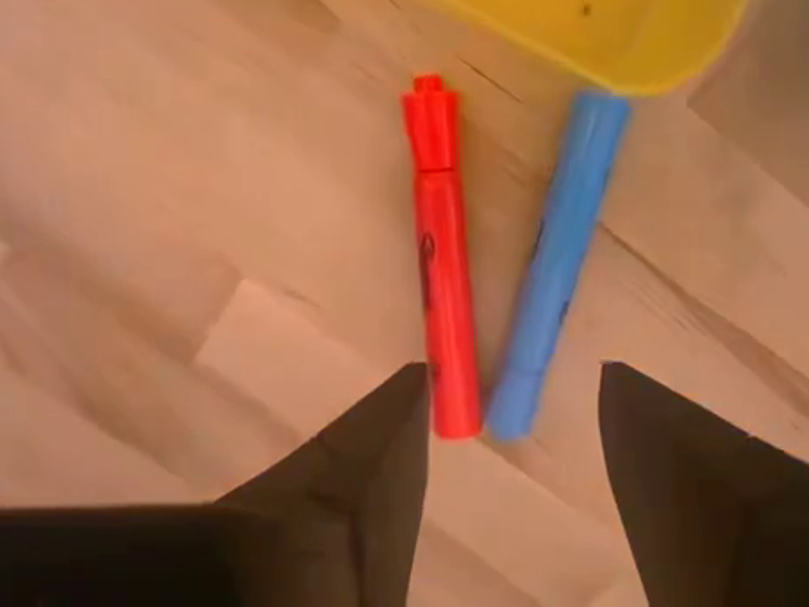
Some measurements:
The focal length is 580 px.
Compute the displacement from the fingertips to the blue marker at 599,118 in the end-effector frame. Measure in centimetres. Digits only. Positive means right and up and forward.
3.0, 4.2, 8.8

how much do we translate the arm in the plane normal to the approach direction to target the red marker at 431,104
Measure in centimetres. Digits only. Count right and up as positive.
-2.1, 4.6

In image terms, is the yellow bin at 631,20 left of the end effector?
No.

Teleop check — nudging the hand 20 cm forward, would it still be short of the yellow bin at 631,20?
No.

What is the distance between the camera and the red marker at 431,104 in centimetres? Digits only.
17.9

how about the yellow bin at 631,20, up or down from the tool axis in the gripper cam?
up

